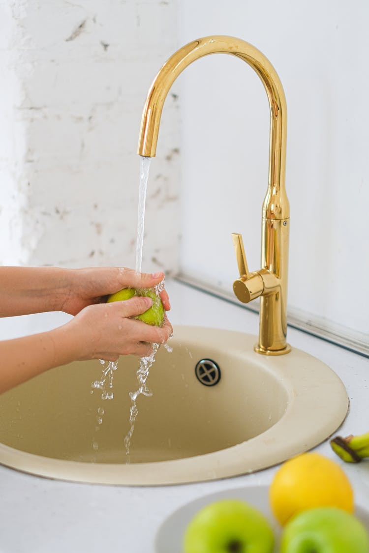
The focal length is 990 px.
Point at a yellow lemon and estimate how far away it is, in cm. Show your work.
Position in the image: (309, 486)
Edge pixels: (269, 492), (349, 480)
Size in pixels = √((349 − 269)² + (492 − 480)²) = 81 px
Physical size ≈ 7.0 cm
Depth = focal length × physical size ÷ size in pixels = 990 × 7.0 ÷ 81 = 85.6 cm
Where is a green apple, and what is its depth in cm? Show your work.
Position in the image: (151, 312)
Edge pixels: (119, 291), (163, 315)
Size in pixels = √((163 − 119)² + (315 − 291)²) = 50 px
Physical size ≈ 6.0 cm
Depth = focal length × physical size ÷ size in pixels = 990 × 6.0 ÷ 50 = 118.8 cm
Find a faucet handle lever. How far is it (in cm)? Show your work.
Position in the image: (246, 277)
Edge pixels: (235, 232), (251, 300)
Size in pixels = √((251 − 235)² + (300 − 232)²) = 70 px
Physical size ≈ 8.4 cm
Depth = focal length × physical size ÷ size in pixels = 990 × 8.4 ÷ 70 = 118.8 cm
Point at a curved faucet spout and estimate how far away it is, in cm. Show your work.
Position in the image: (275, 189)
Edge pixels: (202, 38), (289, 350)
Size in pixels = √((289 − 202)² + (350 − 38)²) = 324 px
Physical size ≈ 39.0 cm
Depth = focal length × physical size ÷ size in pixels = 990 × 39.0 ÷ 324 = 119.2 cm
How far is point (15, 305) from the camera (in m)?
1.21
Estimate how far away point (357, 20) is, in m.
1.24
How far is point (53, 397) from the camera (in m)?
1.30
